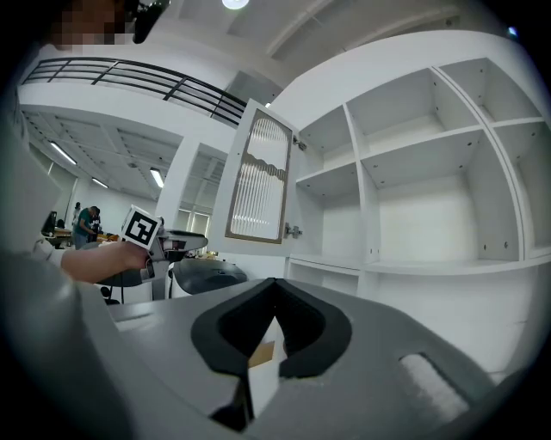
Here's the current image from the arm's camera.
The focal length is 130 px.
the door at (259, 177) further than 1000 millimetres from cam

no

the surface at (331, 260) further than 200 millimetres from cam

yes

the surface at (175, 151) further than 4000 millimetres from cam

no

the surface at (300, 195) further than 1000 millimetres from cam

no

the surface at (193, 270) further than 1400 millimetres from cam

no

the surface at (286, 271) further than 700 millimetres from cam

no

